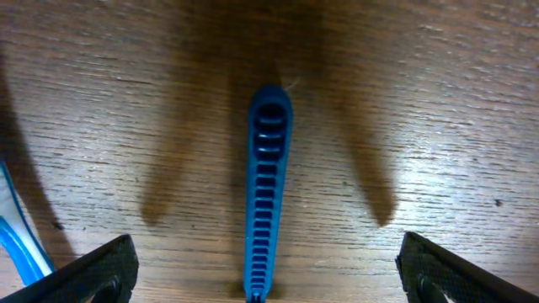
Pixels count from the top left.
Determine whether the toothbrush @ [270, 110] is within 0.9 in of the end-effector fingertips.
no
